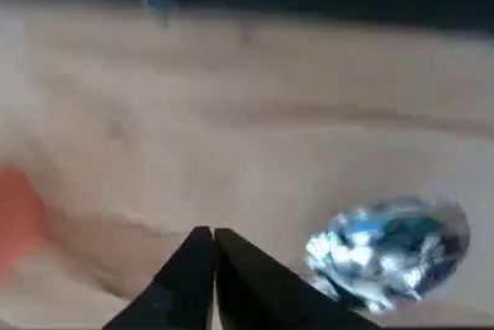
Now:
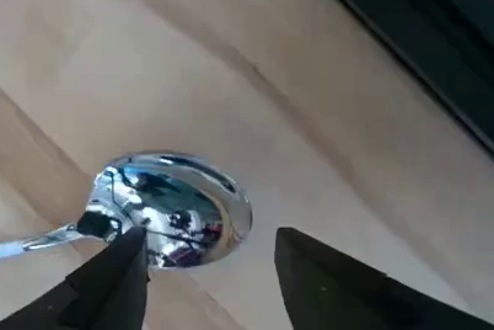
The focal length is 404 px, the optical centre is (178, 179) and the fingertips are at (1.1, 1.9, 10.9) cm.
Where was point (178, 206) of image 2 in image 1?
[412, 238]
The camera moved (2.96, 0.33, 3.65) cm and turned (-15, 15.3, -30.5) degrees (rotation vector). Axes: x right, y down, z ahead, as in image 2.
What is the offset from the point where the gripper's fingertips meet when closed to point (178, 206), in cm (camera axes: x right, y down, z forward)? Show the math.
Same point in image 1: (412, 238)
Lens distortion: small
Corrected for the turn = (412, 238) rotated by (15, -15.3, 30.5) degrees = (256, 206)
Parallax in x = 256 − 178 = 78 px
Pixels from centre = 256 − 178 = 78 px
Depth = (focal length × move right − pixels from centre × move ahead) / parallax = (404 × 2.96 − 78 × 3.65) / 78 = (1195.84 − 284.7) / 78 = 911.14 / 78 = 11.7 cm
Right of the camera = (x − centre x) × depth / focal length = (178 − 178) × 11.7 / 404 = 0.0 cm
Down from the camera = (y − centre y) × depth / focal length = (206 − 179) × 11.7 / 404 = 0.8 cm
From the fingertips = (right, down, depth) − fingertips = (0.0, 0.8, 11.7) − (1.1, 1.9, 10.9) = (-1.1, -1.1, 0.8) cm
Between the fingers? maybe
